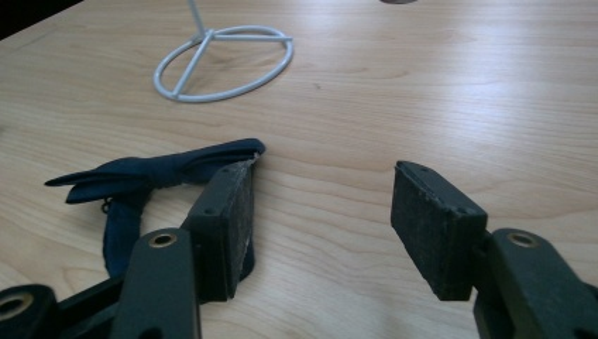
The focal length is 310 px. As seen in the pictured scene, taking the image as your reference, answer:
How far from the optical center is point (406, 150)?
0.614 feet

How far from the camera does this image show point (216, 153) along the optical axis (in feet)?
0.593

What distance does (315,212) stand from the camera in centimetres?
16.7

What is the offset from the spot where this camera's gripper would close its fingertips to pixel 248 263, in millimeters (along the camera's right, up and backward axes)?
(-33, -39, -36)

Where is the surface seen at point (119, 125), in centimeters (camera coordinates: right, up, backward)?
(-14.9, 3.7, -25.3)

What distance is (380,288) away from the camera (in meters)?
0.135

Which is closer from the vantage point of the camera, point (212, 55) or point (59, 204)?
point (59, 204)

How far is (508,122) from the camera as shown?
19.1 centimetres

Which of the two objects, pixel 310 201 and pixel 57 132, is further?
pixel 57 132

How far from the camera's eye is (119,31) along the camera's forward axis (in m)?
0.405

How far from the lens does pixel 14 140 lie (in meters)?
0.260

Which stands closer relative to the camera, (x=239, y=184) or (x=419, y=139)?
(x=239, y=184)

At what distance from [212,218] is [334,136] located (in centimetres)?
14.5

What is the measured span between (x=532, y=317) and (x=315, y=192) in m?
0.130

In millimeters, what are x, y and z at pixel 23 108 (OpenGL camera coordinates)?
(-270, 60, -299)

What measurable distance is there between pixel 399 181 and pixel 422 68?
18.1cm

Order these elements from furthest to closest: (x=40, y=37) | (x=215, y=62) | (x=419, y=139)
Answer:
1. (x=40, y=37)
2. (x=215, y=62)
3. (x=419, y=139)

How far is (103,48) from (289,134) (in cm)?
31.0

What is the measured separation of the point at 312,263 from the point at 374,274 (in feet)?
0.096

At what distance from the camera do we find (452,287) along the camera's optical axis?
7.5cm

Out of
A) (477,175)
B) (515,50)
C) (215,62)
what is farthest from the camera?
(215,62)

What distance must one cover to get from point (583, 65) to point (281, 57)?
232 mm

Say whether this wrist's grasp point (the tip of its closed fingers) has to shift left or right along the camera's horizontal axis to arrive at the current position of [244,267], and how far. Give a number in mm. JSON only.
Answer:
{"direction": "left", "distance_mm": 34}

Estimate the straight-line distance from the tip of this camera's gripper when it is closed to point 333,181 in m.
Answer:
0.068

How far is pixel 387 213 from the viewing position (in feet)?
0.524

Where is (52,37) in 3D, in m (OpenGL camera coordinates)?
(-0.347, 0.186, -0.431)

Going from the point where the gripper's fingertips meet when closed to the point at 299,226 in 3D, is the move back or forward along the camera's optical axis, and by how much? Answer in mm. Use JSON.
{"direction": "forward", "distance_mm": 50}
